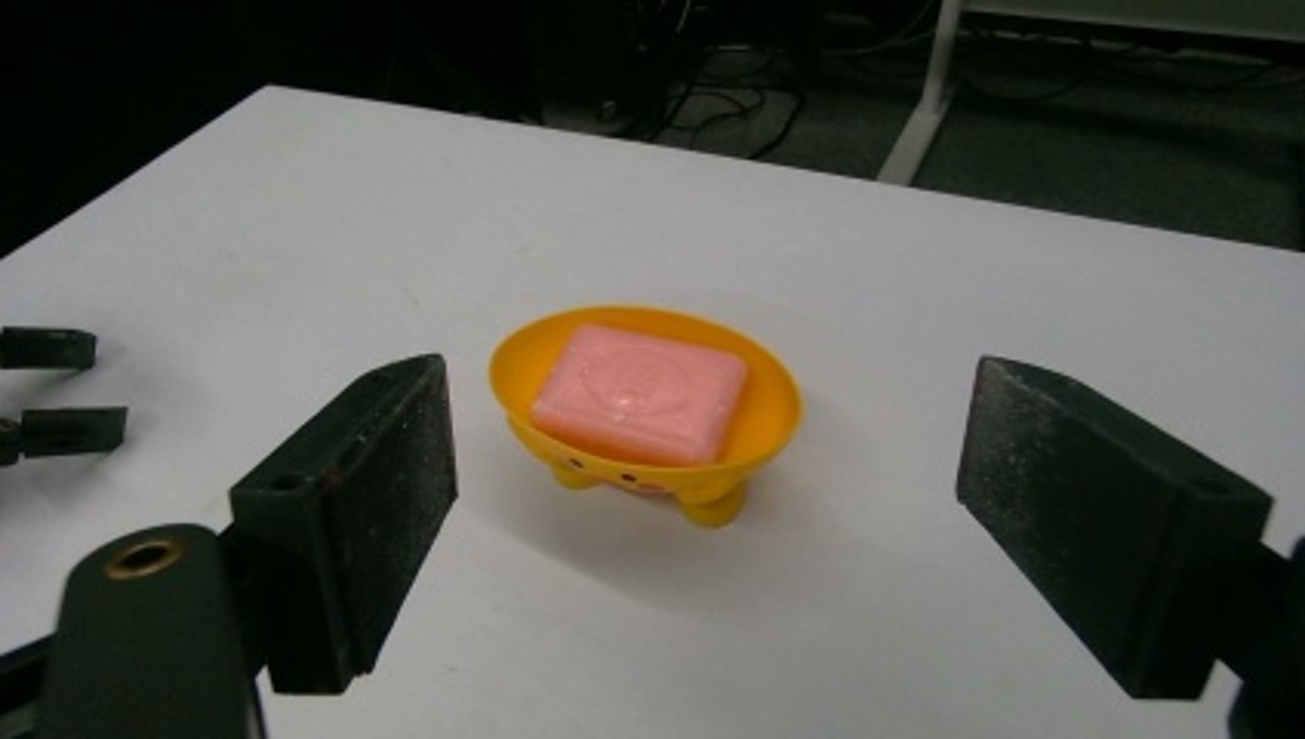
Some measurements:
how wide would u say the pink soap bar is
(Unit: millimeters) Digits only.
70

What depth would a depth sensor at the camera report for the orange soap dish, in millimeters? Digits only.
238

